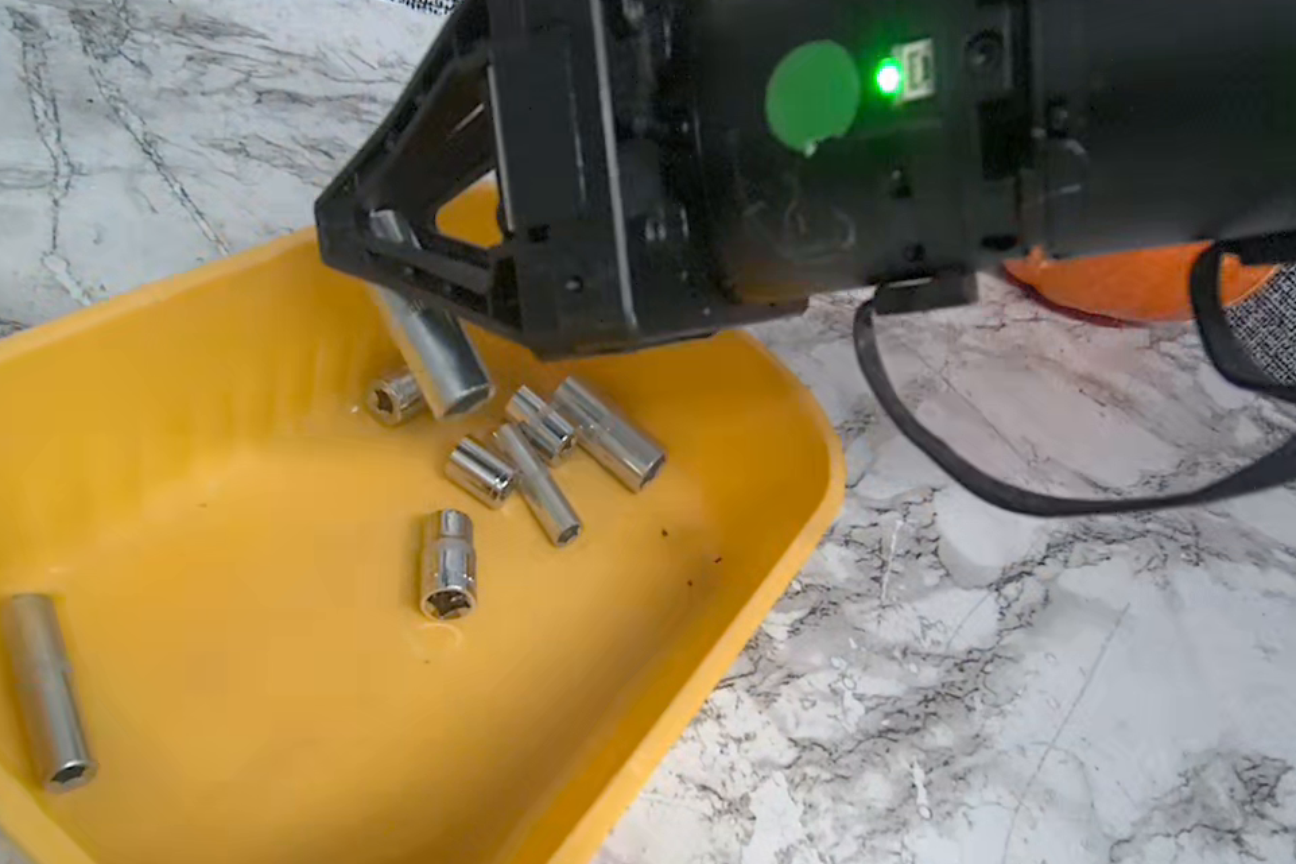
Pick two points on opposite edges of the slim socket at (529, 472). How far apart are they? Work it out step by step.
Actual size ≈ 4.4 cm
Edge pixels: (502, 426), (571, 540)
Apparent size = √((571 - 502)² + (540 - 426)²) = 133 px
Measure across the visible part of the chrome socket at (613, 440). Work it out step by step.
Actual size ≈ 4.4 cm
Edge pixels: (556, 390), (655, 477)
Apparent size = √((655 - 556)² + (477 - 390)²) = 132 px
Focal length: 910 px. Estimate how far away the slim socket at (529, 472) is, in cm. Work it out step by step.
Distance = focal length × actual size / apparent size = 910 × 4.4 / 133 = 30.1 cm
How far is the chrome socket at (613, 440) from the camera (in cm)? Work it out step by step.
Distance = focal length × actual size / apparent size = 910 × 4.4 / 132 = 30.3 cm
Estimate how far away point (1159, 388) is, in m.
0.532
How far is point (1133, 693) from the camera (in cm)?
35.7
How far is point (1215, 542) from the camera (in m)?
0.450
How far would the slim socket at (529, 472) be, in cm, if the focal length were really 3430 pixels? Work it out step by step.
Distance = focal length × actual size / apparent size = 3430 × 4.4 / 133 = 113.5 cm
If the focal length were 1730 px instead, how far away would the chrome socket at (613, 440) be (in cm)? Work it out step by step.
Distance = focal length × actual size / apparent size = 1730 × 4.4 / 132 = 57.7 cm
